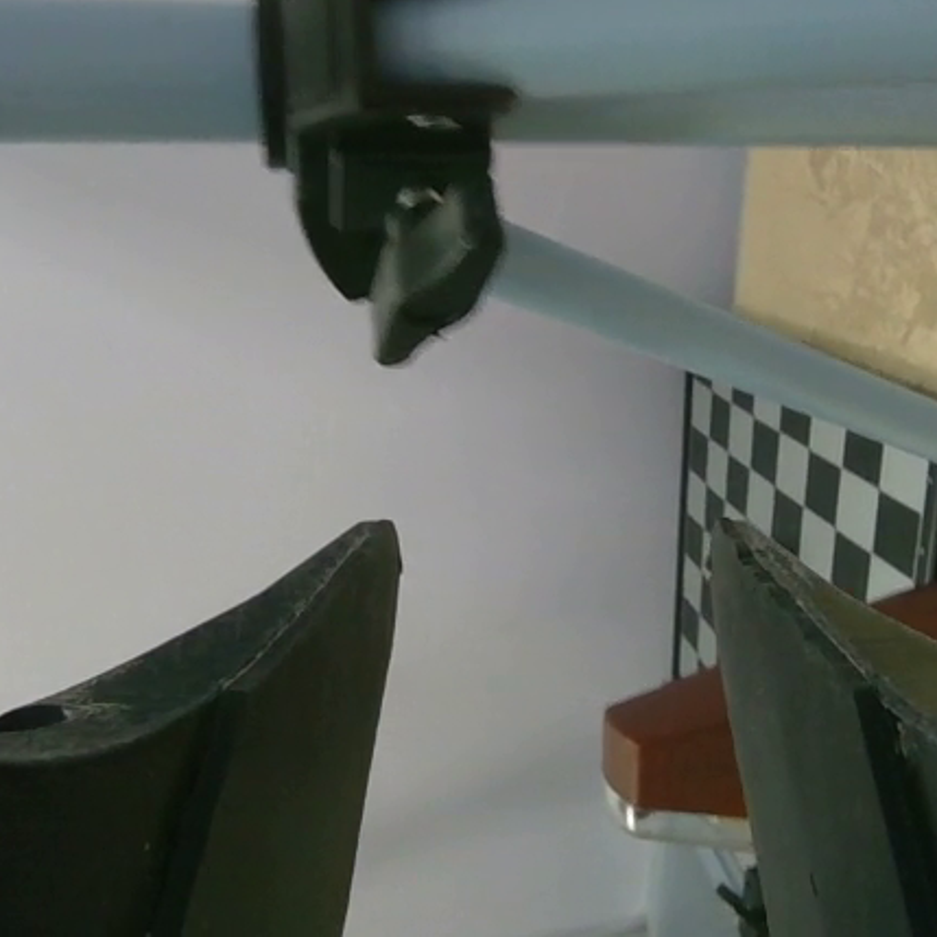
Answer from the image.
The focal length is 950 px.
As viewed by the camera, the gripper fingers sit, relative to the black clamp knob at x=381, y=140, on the right.
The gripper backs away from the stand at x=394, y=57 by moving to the right.
